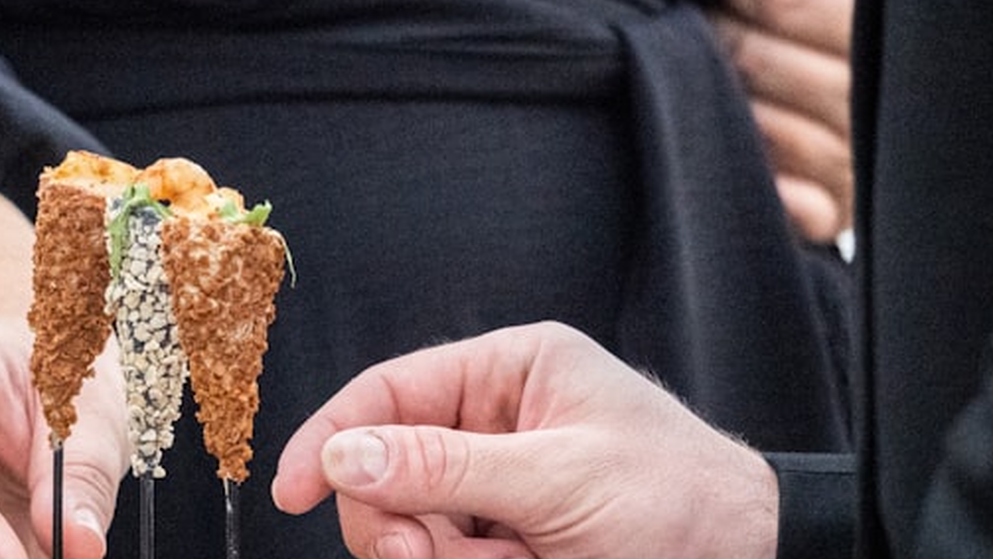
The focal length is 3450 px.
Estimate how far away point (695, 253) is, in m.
1.24
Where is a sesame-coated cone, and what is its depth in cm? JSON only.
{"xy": [145, 336], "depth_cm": 105.8}
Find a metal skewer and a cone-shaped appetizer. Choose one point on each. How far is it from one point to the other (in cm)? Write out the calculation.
Metal skewer: at (56, 556), depth ≈ 108.3 cm
Cone-shaped appetizer: at (220, 303), depth ≈ 103.4 cm
Offset across the image ≈ 9.2 cm
Depth offset = 108.3 - 103.4 = 4.9 cm
Total distance = √(offset across the image² + depth offset²) = √(9.2² + 4.9²) = 10.4 cm
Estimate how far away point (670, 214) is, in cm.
121.1
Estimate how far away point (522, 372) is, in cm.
106.4
